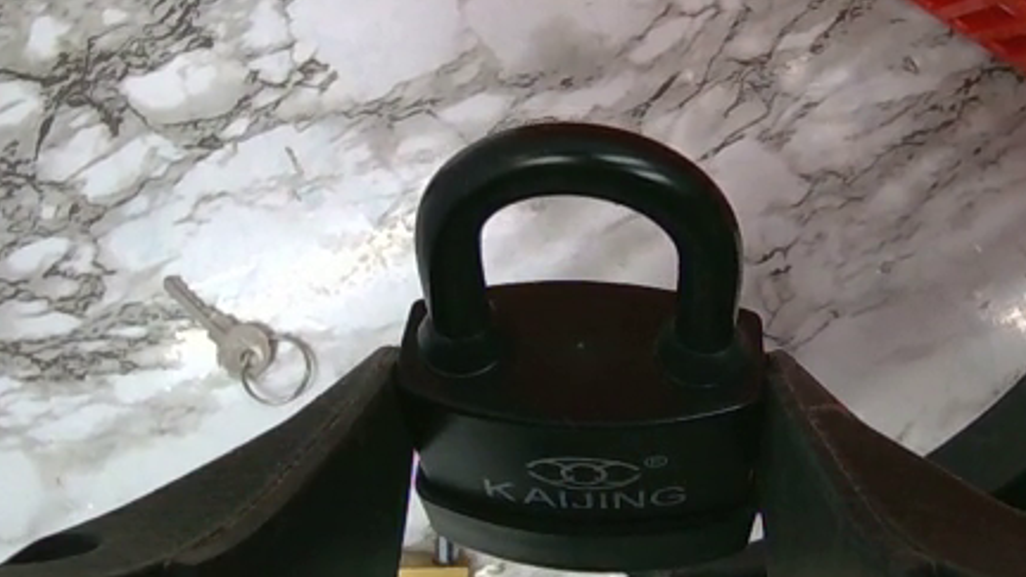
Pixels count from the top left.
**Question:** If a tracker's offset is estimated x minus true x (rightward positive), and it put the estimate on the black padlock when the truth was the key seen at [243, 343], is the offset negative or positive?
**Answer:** Positive

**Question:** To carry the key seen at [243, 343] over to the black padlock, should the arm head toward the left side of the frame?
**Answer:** No

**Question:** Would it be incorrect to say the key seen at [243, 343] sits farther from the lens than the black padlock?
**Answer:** No

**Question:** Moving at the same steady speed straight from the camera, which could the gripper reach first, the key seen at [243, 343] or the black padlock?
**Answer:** The black padlock

